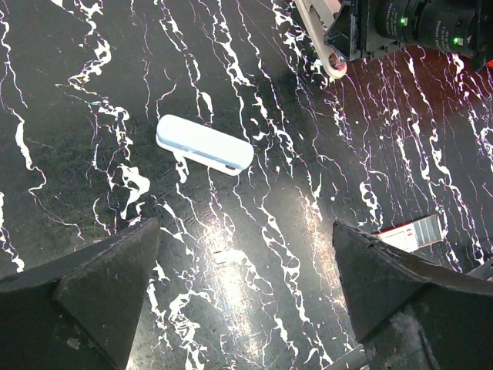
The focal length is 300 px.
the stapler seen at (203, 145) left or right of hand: left
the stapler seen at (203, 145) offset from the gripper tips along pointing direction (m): 0.15
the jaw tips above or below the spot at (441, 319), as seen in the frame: above
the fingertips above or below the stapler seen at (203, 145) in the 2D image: below
